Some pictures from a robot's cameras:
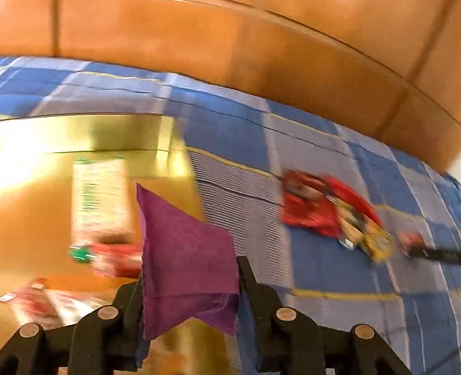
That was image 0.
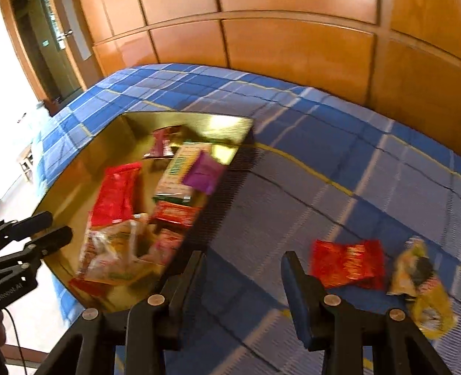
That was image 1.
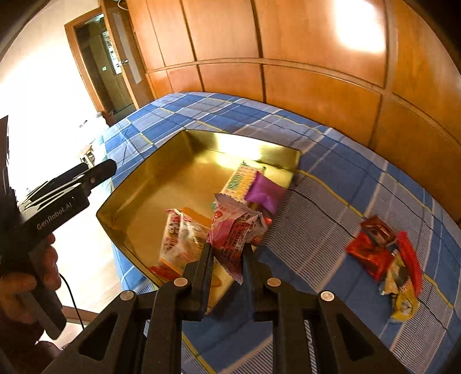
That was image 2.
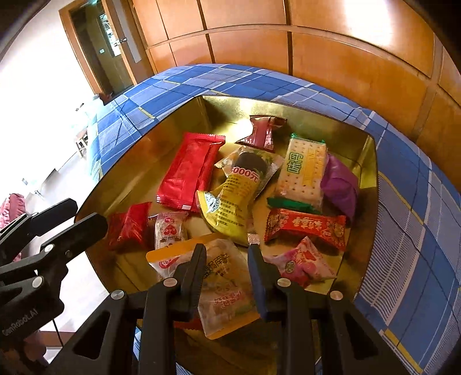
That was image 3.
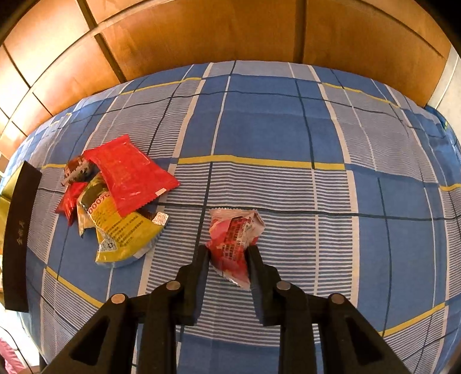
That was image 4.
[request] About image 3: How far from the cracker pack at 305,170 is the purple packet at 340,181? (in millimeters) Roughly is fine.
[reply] Around 42 millimetres, point to point.
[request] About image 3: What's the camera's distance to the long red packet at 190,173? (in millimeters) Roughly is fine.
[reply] 196 millimetres.
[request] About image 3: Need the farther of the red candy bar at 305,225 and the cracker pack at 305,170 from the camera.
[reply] The cracker pack, it's more distant.
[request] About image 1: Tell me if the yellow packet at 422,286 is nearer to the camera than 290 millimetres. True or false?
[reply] True
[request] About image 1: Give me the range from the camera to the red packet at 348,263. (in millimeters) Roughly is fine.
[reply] 177 millimetres.
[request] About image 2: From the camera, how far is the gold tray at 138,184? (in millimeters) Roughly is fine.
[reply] The camera is 332 millimetres from the gold tray at 138,184.
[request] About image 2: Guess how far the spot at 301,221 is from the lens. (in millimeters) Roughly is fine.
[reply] Roughly 242 millimetres.
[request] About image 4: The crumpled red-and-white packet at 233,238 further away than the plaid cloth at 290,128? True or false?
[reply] False
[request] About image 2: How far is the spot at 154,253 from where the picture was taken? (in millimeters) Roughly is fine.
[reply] That's 251 millimetres.
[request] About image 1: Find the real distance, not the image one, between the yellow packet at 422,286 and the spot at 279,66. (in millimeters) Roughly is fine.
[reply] 493 millimetres or so.
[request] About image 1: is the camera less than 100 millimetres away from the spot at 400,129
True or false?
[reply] False
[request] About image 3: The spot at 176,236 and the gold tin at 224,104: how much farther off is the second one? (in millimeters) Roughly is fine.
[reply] Around 97 millimetres, I think.
